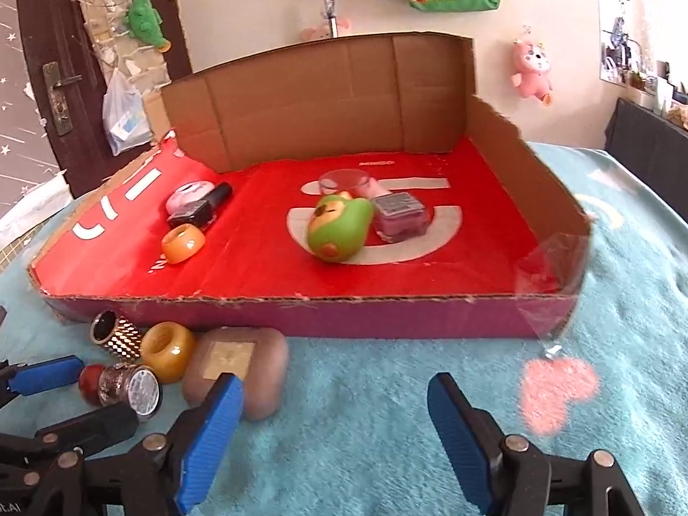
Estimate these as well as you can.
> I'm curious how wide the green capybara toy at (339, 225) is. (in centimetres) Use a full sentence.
The estimated width of the green capybara toy at (339, 225) is 3.5 cm.
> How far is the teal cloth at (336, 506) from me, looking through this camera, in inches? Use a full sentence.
The distance between the lens and the teal cloth at (336, 506) is 4.3 in.
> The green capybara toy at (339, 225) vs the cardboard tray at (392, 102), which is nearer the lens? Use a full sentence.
Comparing the green capybara toy at (339, 225) with the cardboard tray at (392, 102), the nearer to the camera is the green capybara toy.
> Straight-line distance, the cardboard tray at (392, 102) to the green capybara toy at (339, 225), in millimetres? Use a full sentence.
As the crow flies, the cardboard tray at (392, 102) to the green capybara toy at (339, 225) is 204 mm.
